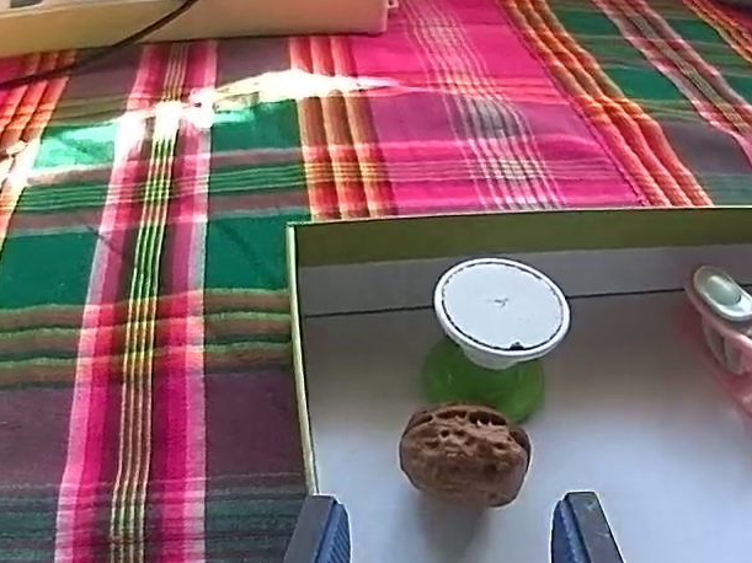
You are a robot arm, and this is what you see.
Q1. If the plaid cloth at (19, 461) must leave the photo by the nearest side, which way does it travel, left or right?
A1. left

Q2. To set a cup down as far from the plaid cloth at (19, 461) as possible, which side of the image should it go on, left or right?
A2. right

